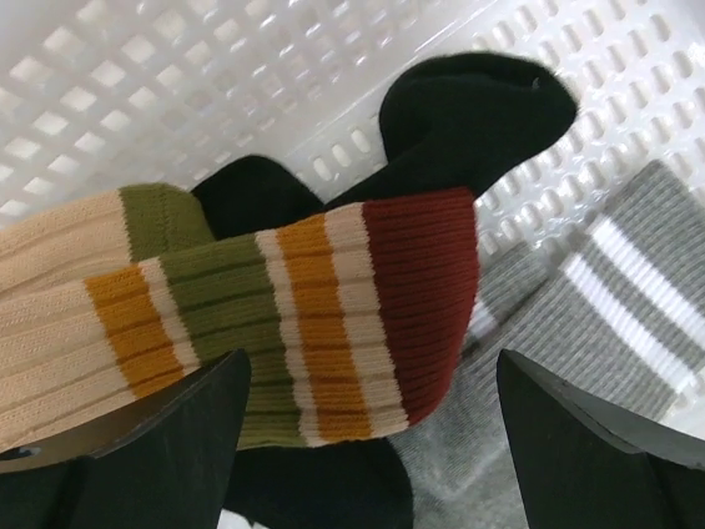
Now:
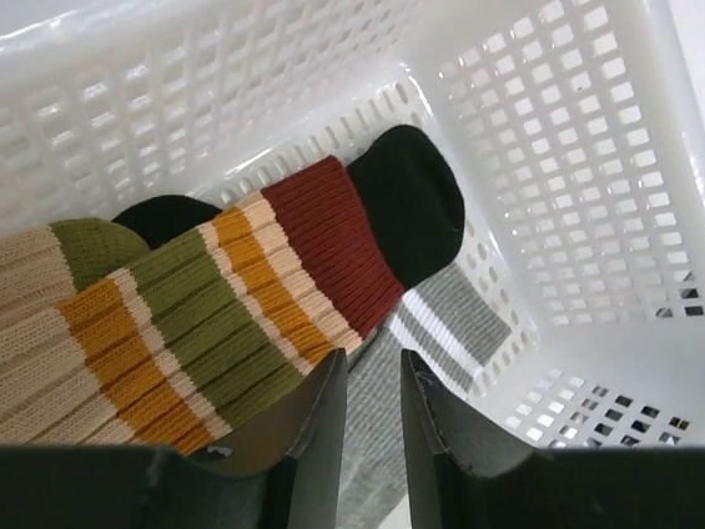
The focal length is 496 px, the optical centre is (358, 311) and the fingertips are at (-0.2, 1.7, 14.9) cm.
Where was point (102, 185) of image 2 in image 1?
[210, 133]
